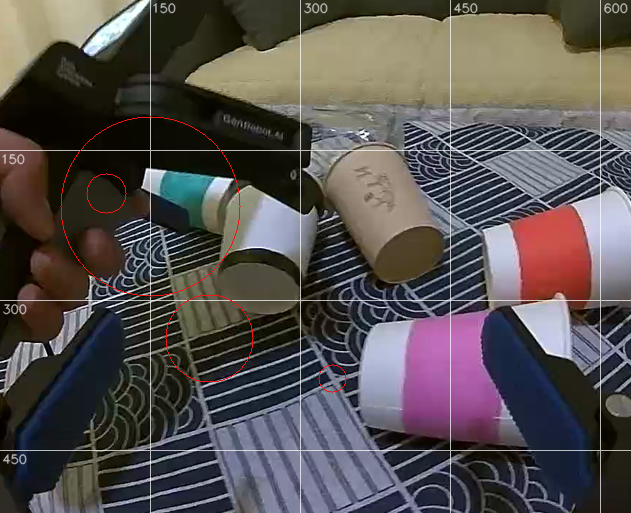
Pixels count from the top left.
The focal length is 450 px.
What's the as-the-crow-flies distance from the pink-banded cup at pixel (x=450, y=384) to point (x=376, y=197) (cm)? 14.9 centimeters
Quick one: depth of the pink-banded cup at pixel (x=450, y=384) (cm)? 17.5 centimeters
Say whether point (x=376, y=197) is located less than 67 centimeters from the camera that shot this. yes
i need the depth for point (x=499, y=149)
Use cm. 42.2 centimeters
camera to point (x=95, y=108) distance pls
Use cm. 13.9 centimeters
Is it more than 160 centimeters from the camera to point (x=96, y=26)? no
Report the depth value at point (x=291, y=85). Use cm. 84.8 centimeters
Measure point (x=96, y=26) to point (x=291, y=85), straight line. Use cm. 62.0 centimeters
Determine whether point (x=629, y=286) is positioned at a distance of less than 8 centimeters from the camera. no
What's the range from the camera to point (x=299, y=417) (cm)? 23.3 centimeters
